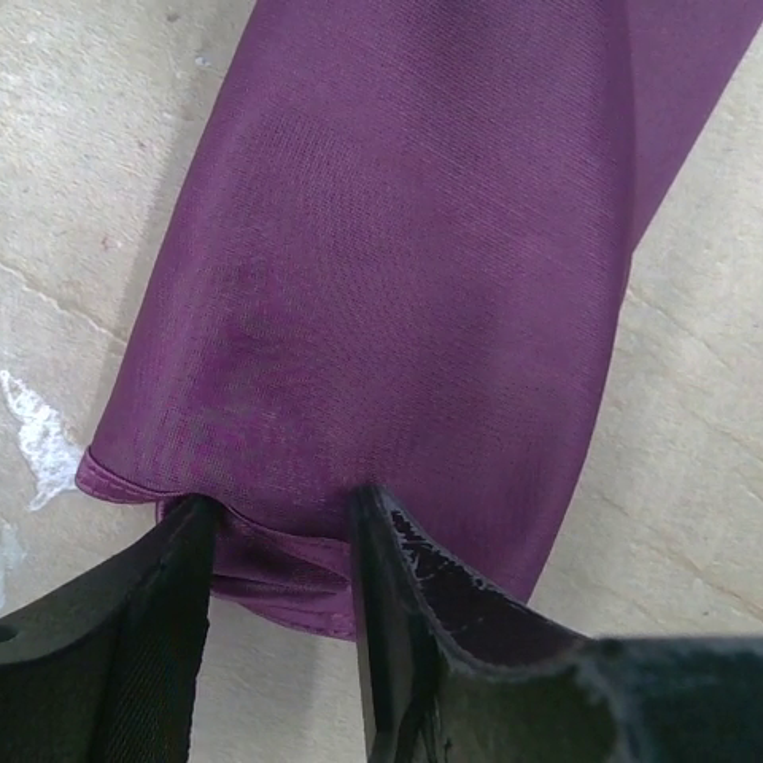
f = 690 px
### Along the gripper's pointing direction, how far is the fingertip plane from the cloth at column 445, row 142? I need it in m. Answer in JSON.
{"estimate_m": 0.050}

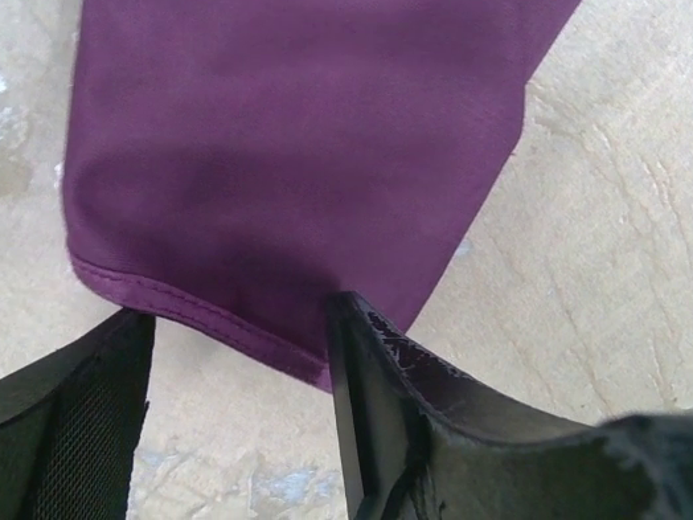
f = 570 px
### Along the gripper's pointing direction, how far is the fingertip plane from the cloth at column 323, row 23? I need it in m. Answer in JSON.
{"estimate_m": 0.042}

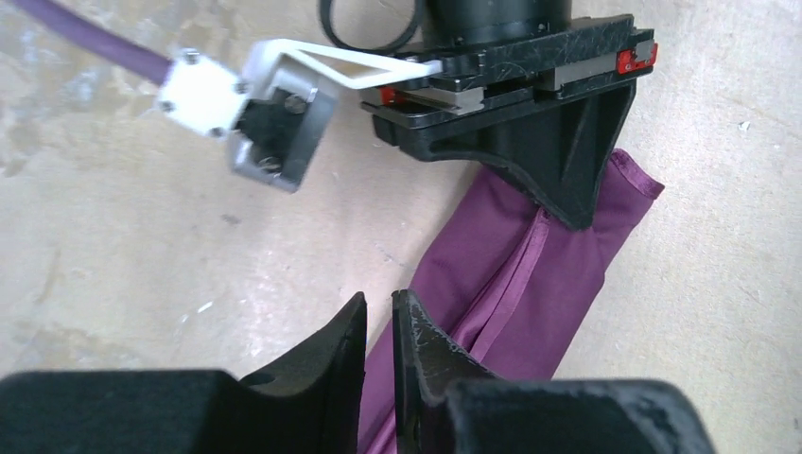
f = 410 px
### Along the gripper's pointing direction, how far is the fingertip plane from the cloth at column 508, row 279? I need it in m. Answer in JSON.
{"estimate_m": 0.038}

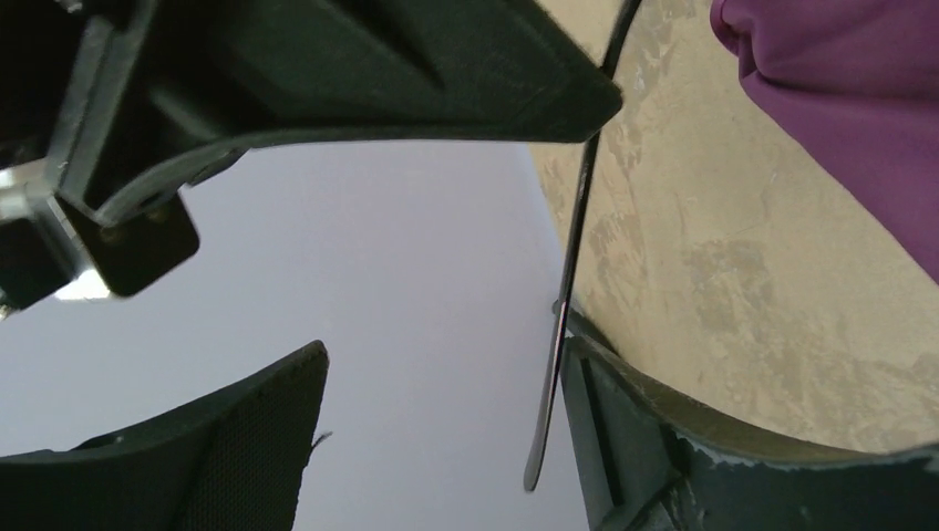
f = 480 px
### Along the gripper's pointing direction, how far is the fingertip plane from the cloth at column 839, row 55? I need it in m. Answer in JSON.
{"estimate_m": 0.135}

